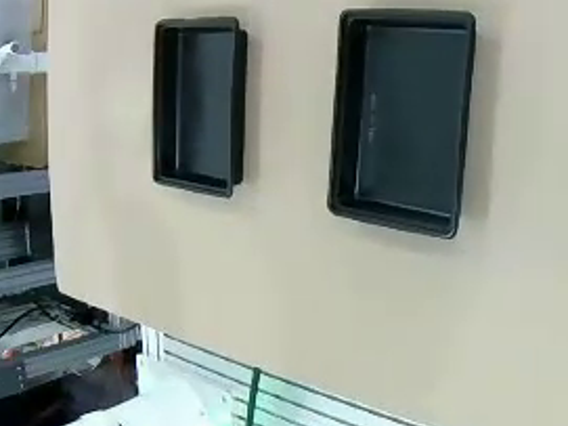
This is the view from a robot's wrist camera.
**Question:** is point (204,59) more distant from the lens than point (439,305)
Answer yes or no.
**Answer:** yes

**Question:** is point (292,389) more distant from the lens than point (472,261)
Answer yes or no.
**Answer:** yes

**Question:** is point (537,357) more distant from the lens than point (38,108)
Answer yes or no.
**Answer:** no

